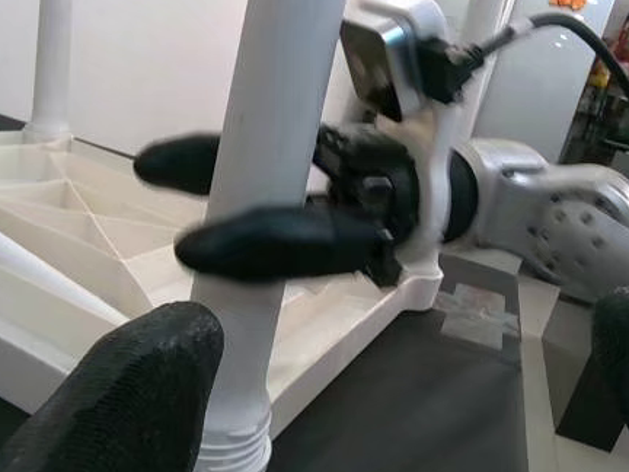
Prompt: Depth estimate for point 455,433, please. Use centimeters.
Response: 38.2 centimeters.

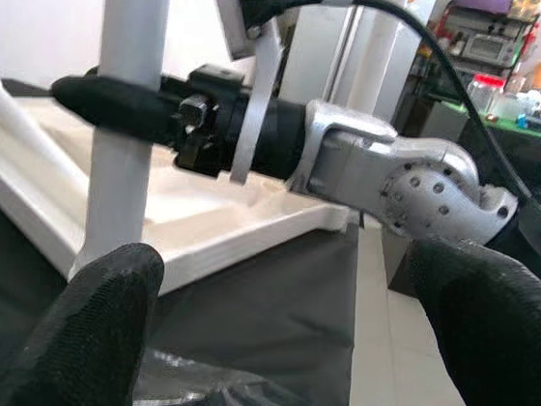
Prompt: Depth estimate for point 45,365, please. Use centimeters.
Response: 5.6 centimeters.

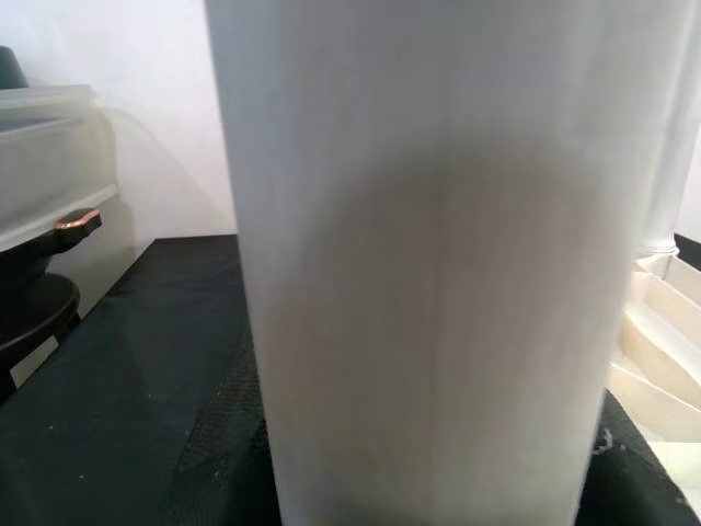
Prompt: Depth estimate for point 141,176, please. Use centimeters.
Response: 68.0 centimeters.

